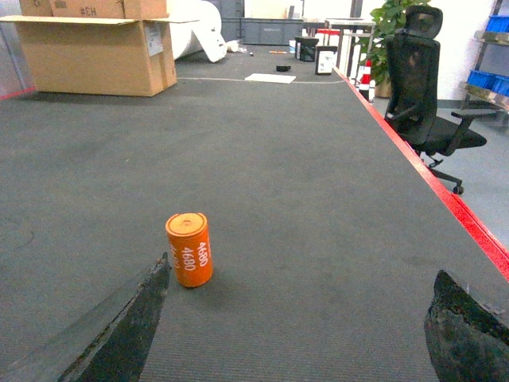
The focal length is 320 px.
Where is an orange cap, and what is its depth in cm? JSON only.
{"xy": [189, 249], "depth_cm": 34.9}
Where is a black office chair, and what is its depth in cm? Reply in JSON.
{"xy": [421, 95], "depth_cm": 180.7}
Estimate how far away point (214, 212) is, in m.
0.521
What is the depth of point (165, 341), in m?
0.323
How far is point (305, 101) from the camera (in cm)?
114.0
